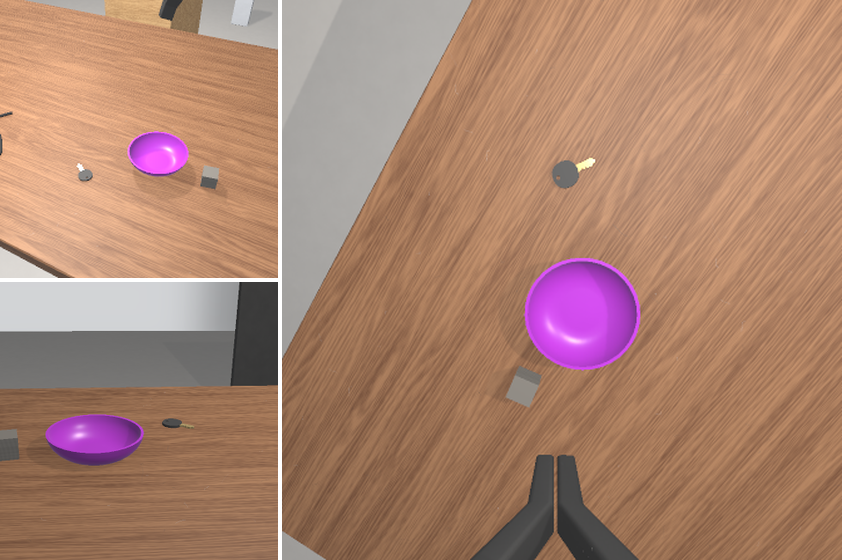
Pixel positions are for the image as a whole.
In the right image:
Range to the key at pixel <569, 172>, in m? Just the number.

0.375

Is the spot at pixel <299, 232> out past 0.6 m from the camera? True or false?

true

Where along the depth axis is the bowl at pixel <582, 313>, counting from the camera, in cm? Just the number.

39.5

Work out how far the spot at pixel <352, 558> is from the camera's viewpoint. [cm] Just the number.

46.2

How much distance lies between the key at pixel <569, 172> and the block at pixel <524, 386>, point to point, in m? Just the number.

0.215

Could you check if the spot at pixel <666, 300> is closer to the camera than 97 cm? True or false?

true

